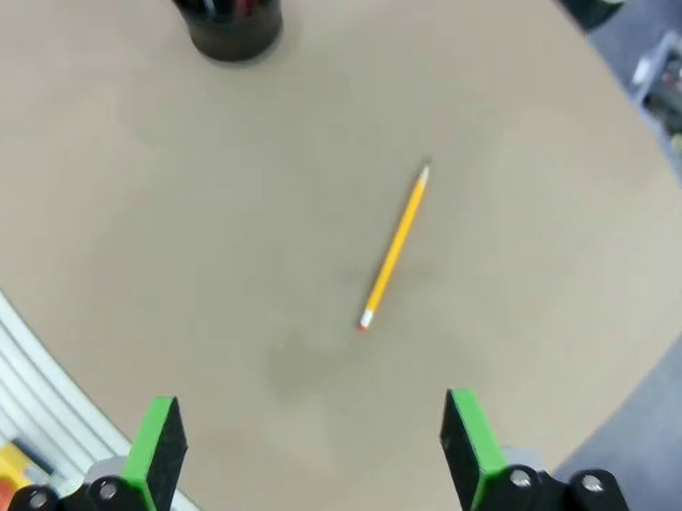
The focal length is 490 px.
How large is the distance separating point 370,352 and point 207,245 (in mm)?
167

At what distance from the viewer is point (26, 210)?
377 mm

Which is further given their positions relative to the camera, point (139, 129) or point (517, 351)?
point (517, 351)

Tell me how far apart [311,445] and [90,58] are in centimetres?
40.6

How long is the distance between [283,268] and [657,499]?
2069mm

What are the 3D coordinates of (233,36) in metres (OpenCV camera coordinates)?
(-0.077, -0.162, 0.332)

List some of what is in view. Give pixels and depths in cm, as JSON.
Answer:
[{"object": "yellow pencil", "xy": [396, 248], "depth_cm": 41.0}]

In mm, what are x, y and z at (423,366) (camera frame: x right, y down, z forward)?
(74, 98, 426)

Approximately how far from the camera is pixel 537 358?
43.9 centimetres

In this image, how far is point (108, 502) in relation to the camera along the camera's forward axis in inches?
3.36

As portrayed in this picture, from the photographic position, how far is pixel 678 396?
153.6cm

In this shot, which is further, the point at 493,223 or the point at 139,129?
the point at 493,223

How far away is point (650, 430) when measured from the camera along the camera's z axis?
1.529 meters

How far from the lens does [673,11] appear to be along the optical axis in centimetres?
145.3

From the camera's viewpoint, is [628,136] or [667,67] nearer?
[628,136]

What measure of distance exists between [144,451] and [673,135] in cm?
170.3

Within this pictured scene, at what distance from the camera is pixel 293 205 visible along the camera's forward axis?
405 millimetres

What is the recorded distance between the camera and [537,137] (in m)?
0.427
